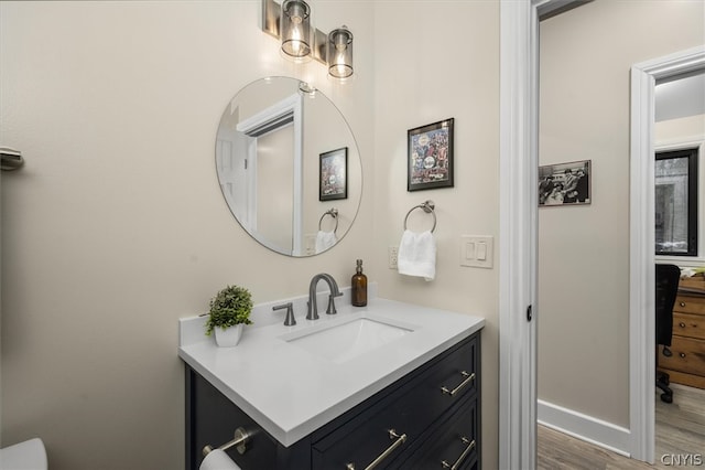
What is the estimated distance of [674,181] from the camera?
2.66 metres

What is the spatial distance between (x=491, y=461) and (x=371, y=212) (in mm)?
1164

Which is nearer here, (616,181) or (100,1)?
(100,1)

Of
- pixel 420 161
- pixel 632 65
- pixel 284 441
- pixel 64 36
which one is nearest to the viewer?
pixel 284 441

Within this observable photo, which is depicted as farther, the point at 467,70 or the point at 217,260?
the point at 467,70

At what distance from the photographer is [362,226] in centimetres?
154

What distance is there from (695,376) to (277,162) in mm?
3393

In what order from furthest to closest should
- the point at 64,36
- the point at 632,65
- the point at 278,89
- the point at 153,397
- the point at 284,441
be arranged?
the point at 632,65
the point at 278,89
the point at 153,397
the point at 64,36
the point at 284,441

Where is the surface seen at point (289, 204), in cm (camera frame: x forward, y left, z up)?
(124, 25, 12)

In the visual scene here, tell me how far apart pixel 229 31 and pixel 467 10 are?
3.14 feet

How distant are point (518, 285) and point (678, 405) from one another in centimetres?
212

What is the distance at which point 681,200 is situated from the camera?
8.71 feet

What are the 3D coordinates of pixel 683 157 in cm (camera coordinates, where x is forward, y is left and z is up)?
(263, -281, 66)

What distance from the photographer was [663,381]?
7.60 feet

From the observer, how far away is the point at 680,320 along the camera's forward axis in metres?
2.45

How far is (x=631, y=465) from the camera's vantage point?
1.60m

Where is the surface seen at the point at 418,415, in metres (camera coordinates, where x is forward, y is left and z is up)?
(0.89, -0.19, -0.52)

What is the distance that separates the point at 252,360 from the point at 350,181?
901 mm

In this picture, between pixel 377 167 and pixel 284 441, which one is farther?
pixel 377 167

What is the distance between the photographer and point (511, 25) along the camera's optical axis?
117cm

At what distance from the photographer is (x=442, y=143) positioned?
1.33 m

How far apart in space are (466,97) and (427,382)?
1.09 meters

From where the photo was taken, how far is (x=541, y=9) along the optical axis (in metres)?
1.19
